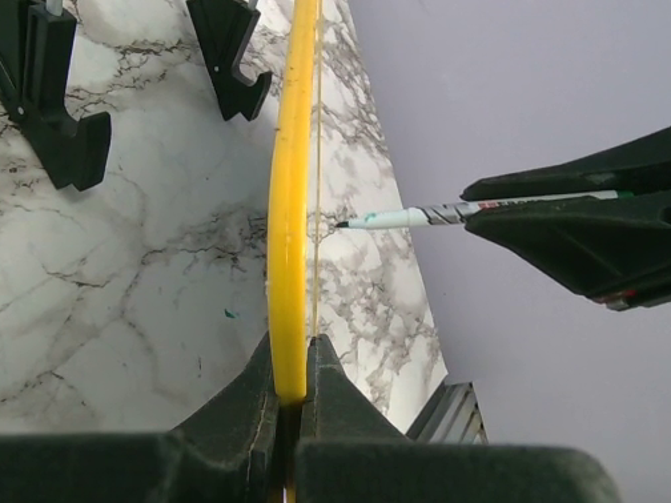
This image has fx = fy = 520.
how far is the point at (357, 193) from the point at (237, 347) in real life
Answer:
Approx. 0.257 meters.
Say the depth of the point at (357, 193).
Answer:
Approx. 0.507 meters.
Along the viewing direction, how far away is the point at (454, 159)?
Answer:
Approx. 0.648 meters.
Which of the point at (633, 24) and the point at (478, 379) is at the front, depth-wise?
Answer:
The point at (633, 24).
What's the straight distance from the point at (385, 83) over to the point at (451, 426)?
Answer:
Approx. 0.423 meters.
